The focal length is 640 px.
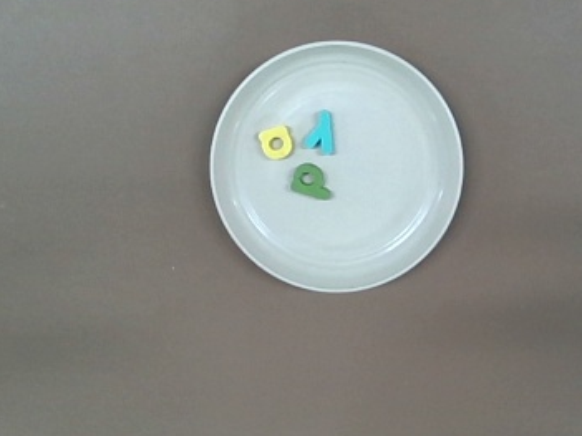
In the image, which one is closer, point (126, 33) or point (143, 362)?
point (126, 33)

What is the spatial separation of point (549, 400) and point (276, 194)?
30.4cm

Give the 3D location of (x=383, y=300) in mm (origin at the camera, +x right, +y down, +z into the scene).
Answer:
(80, 71, 546)

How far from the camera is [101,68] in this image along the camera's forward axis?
1.726 ft

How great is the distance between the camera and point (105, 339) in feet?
1.89

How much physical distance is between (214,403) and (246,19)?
332 millimetres

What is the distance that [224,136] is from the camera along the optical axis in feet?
1.67

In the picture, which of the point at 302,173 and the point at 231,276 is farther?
the point at 231,276

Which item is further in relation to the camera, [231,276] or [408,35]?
[231,276]

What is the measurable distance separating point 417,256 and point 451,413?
15.7 centimetres

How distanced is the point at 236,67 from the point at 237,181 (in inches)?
3.55

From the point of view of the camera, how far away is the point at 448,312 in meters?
0.54

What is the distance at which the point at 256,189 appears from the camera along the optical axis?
1.734 feet

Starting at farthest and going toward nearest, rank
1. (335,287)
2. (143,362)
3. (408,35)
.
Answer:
(143,362) → (335,287) → (408,35)

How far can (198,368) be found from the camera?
0.57 m

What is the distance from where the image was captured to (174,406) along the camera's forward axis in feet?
1.92

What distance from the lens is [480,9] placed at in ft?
1.61

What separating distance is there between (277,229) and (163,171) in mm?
105

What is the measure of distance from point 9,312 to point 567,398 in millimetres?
501

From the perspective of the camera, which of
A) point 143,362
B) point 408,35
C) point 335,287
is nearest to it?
point 408,35

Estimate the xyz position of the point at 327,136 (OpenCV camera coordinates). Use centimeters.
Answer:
(3.0, -6.4, 51.0)

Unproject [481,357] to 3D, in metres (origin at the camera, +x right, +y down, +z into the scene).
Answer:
(0.168, 0.122, 0.549)

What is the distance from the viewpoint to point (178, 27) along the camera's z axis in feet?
1.69
